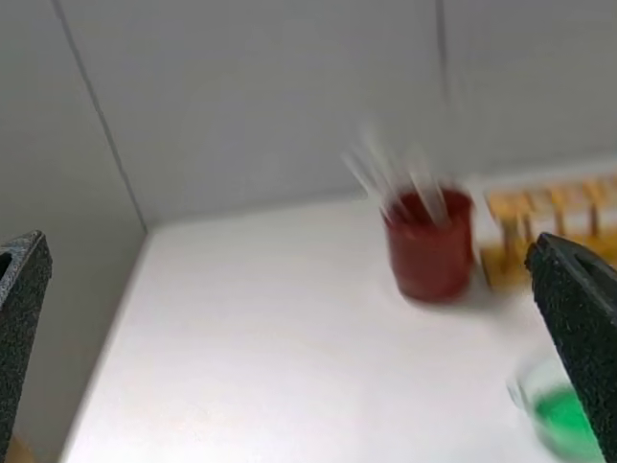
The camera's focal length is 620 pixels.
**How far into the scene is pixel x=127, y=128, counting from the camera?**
763 mm

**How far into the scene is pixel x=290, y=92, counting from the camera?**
731 mm

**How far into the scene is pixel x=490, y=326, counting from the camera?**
555 mm

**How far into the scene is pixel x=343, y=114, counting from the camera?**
746 mm

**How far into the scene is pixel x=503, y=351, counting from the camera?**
530 mm

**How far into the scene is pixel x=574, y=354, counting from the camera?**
112 mm

